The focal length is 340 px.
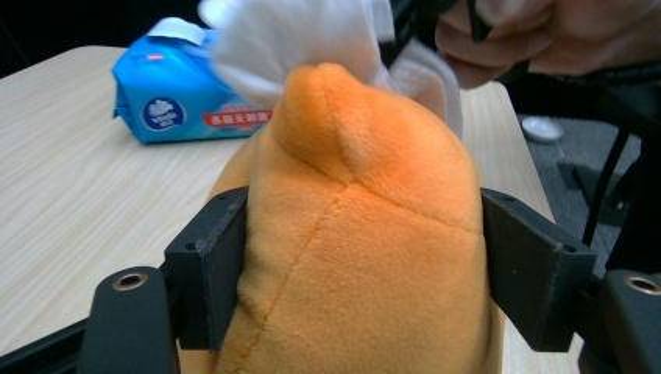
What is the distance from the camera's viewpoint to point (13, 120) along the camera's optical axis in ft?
1.101

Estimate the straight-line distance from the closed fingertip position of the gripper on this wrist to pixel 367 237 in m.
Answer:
0.040

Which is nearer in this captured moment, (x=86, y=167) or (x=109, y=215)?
(x=109, y=215)

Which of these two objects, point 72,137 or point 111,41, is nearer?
point 72,137

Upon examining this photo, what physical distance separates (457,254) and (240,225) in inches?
1.99

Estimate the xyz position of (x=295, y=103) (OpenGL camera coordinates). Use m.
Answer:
(-0.008, 0.019, -0.075)

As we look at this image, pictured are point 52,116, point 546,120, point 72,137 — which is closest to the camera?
point 72,137

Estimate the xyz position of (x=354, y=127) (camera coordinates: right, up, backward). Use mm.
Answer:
(5, 13, -74)

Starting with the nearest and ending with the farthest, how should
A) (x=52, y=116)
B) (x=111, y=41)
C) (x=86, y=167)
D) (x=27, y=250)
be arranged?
1. (x=27, y=250)
2. (x=86, y=167)
3. (x=52, y=116)
4. (x=111, y=41)

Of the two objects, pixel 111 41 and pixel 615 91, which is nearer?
pixel 615 91

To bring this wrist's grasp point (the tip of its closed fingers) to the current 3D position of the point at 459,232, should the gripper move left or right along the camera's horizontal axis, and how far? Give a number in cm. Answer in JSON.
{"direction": "right", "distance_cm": 2.0}

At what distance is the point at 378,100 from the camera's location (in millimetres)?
79

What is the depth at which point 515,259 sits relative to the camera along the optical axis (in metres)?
0.077

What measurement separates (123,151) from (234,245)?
0.274 m

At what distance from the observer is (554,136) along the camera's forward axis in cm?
143.9

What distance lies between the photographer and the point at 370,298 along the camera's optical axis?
0.235 feet

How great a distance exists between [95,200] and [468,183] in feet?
0.875

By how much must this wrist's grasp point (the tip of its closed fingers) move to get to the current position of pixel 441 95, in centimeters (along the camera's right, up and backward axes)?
(3.0, 4.0, -0.5)

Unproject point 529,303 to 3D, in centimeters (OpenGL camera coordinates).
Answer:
(4.3, -2.5, -7.2)

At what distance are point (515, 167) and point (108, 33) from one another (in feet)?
3.961

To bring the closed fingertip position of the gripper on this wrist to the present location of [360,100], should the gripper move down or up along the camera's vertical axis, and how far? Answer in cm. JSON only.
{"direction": "up", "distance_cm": 2.7}

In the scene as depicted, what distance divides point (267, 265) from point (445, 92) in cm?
8.6

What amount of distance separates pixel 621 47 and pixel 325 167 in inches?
7.10

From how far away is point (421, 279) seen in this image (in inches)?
2.87

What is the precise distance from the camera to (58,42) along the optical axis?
108.8cm

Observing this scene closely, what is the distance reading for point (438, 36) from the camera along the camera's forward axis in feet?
0.530

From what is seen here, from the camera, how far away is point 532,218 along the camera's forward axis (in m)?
0.077
